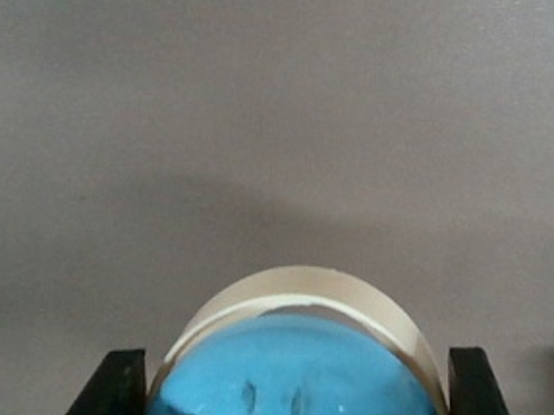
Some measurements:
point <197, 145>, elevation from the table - 0.0 cm
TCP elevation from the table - 8.1 cm
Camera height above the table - 23.2 cm
